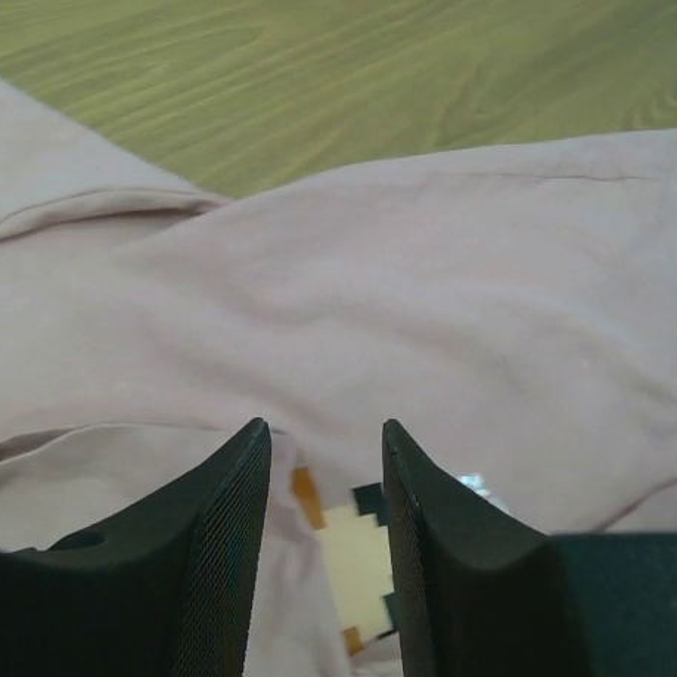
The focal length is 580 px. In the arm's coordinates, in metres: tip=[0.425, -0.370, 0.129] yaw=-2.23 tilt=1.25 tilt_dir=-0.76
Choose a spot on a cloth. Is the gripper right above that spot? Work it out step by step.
Cloth: at (581, 314)
Going straight down, the gripper lands at: (259, 487)
Gap right in the image ≈ 0.175 m
Gap up in the image ≈ 0.102 m
Image right, in the arm's axes = (cos(yaw), sin(yaw)) = (cos(-2.23), sin(-2.23)) = (-0.612, -0.790)
Image up, in the arm's axes = (-sin(yaw), cos(yaw)) = (0.790, -0.612)
Move = gap right · image right + gap up · image up = 0.175 · (-0.612, -0.790) + 0.102 · (0.790, -0.612) = (-0.027, -0.201) m
Goal = tip + move = (0.425, -0.370) + (-0.027, -0.201) = (0.398, -0.571) m
Distance to move = √((-0.027)² + (-0.201)²) = 0.203 m
Lined up (within 0.02 m)? 0.203 ≥ 0.02, so no
